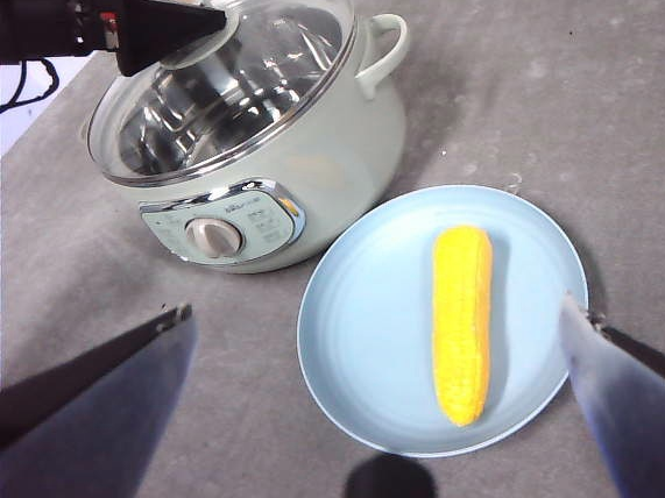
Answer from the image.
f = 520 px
Find the light-blue plate and give the pixel.

(x=362, y=336)

Can you tell whether the corn is broader than 3 in? (Y/N)

N.

